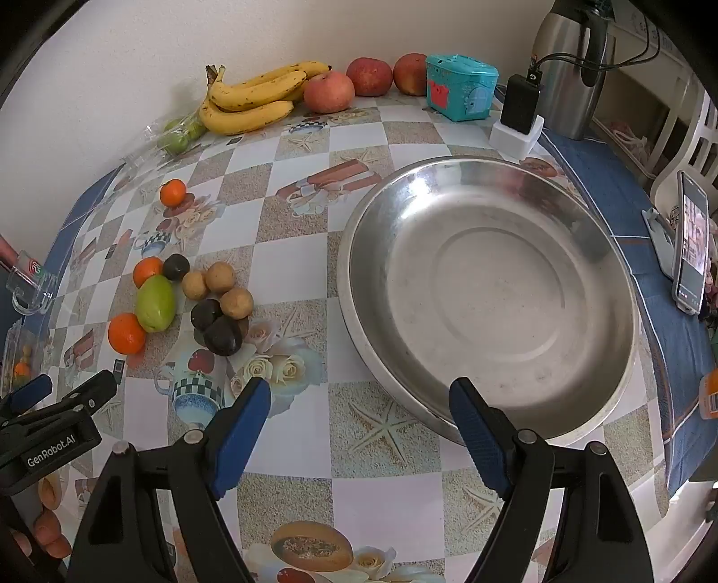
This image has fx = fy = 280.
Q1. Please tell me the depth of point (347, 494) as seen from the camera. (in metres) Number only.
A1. 0.140

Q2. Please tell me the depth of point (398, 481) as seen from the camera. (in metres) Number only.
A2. 0.141

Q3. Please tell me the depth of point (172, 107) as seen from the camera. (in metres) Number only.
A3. 0.358

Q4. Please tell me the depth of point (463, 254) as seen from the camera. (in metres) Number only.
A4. 0.202

